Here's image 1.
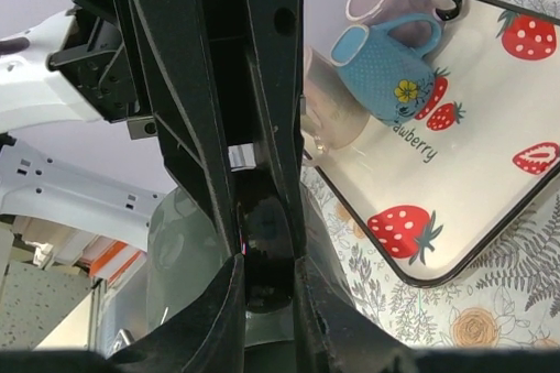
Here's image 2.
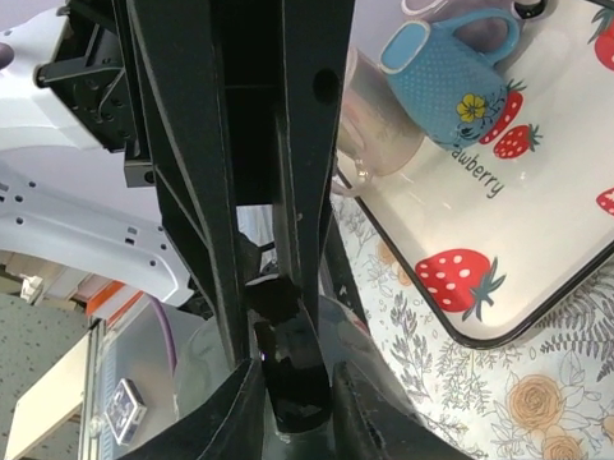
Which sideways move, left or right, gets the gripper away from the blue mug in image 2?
left
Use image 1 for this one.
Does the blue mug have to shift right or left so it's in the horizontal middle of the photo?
left
